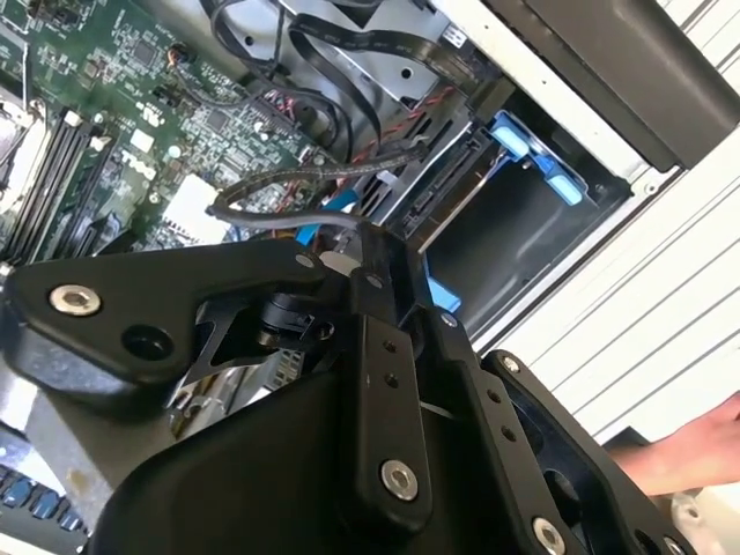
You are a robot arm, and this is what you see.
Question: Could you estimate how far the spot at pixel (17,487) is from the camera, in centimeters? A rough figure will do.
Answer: 32 cm

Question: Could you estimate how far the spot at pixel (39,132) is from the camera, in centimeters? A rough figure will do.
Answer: 32 cm

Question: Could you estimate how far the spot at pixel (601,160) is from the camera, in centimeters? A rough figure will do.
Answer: 18 cm

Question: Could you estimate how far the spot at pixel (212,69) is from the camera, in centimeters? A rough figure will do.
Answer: 30 cm

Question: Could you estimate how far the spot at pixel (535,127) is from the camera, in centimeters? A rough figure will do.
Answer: 18 cm

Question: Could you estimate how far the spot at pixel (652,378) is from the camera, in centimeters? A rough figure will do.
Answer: 42 cm

